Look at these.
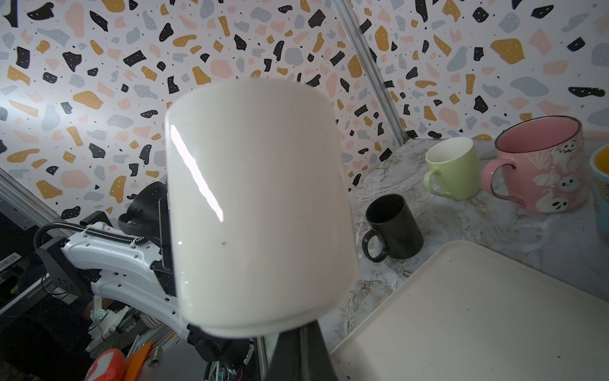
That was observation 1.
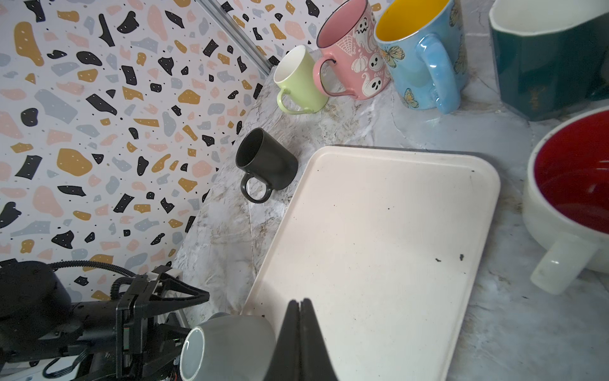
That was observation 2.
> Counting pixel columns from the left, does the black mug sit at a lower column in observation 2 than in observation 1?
Yes
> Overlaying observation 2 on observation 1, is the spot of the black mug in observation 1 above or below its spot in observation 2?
Below
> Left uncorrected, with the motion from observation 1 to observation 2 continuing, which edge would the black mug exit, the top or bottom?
Top
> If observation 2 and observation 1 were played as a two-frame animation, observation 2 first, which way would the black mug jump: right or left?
Right
